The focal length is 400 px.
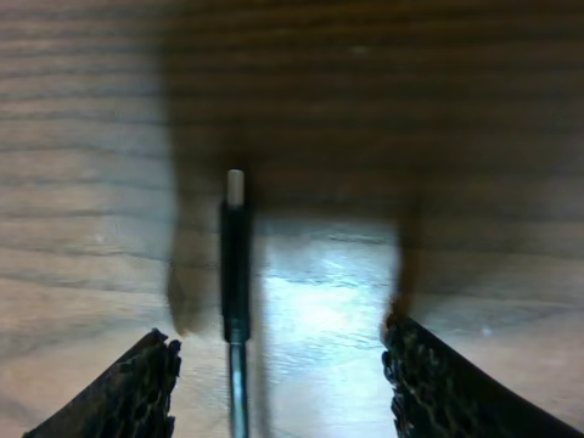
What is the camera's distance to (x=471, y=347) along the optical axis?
9.7cm

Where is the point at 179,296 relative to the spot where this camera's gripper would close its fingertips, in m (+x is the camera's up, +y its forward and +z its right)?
(0.015, 0.002, -0.022)

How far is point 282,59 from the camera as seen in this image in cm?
6.9

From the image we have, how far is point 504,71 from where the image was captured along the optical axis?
0.07 meters

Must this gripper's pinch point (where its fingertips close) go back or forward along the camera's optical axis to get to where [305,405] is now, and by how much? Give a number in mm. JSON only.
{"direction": "forward", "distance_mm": 18}

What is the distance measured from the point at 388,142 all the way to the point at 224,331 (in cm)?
5.9

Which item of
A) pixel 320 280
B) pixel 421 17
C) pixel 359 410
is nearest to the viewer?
pixel 421 17

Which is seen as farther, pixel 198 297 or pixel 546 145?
pixel 198 297

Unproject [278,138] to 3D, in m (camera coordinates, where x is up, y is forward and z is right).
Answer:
(0.016, 0.076, -0.003)

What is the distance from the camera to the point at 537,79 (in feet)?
0.22

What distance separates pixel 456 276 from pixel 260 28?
6.5cm

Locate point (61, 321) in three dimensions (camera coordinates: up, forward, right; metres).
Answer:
(-0.029, 0.105, -0.064)

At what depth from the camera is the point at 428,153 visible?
75 mm

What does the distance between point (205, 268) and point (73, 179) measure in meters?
0.04

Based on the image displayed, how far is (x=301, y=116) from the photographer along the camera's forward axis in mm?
73

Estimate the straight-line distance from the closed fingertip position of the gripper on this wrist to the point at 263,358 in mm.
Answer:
11

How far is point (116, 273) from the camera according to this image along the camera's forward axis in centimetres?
9.5

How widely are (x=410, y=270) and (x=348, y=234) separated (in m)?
0.02

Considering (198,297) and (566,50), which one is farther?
(198,297)

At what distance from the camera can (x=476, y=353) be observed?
9.8cm

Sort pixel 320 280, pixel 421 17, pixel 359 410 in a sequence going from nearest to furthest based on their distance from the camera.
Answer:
pixel 421 17 < pixel 320 280 < pixel 359 410

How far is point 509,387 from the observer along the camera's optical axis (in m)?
0.10

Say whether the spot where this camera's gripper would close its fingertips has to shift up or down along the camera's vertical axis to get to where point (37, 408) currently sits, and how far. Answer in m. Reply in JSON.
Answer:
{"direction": "down", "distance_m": 0.029}

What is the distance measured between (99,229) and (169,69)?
0.136ft

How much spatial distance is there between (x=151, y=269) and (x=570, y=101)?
3.56 inches

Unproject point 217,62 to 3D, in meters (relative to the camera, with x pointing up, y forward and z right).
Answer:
(0.028, 0.070, -0.014)

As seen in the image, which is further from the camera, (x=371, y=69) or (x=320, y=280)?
(x=320, y=280)
